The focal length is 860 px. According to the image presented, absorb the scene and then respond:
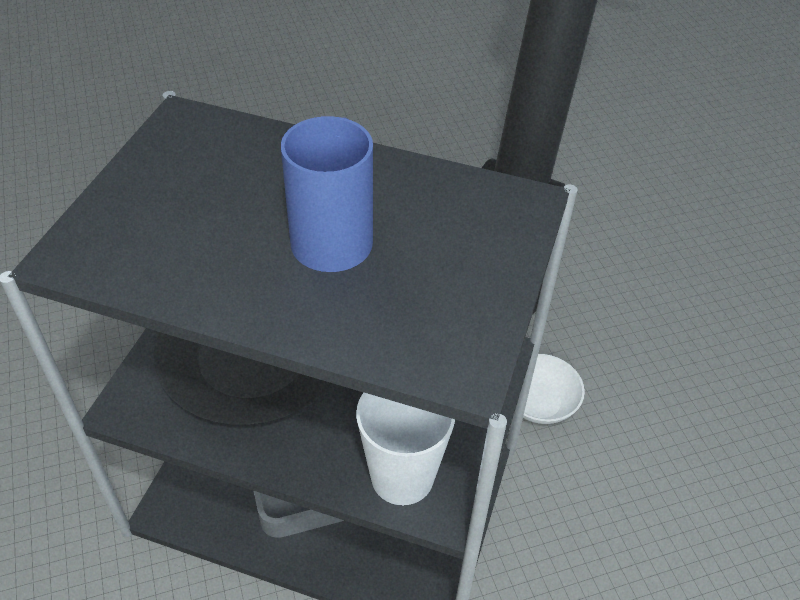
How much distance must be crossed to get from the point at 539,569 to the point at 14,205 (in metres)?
1.033

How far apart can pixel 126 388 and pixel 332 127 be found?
15.63 inches

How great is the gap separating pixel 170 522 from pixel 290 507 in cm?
14.7

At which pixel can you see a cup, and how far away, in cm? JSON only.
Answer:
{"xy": [401, 436], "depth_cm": 84.9}

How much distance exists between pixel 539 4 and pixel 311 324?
1.774ft

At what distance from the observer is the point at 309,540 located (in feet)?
3.416

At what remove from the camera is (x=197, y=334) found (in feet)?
2.219

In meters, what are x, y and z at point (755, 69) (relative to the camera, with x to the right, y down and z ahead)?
(0.734, -0.476, 1.766)

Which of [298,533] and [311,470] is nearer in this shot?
[311,470]

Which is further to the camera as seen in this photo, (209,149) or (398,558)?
(398,558)

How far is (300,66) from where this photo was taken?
1.731 metres

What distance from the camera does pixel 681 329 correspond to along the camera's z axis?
1.297 meters

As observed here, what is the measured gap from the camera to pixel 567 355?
1.258 m

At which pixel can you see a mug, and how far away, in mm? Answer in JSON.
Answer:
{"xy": [329, 198], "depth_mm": 659}

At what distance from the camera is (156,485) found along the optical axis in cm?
108.5

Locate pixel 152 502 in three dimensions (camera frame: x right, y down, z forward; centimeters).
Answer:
(-30.9, 25.3, 106.9)

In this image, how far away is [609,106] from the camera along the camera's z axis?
166.8cm

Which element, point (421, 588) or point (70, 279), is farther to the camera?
point (421, 588)

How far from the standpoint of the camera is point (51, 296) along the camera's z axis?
0.708 meters
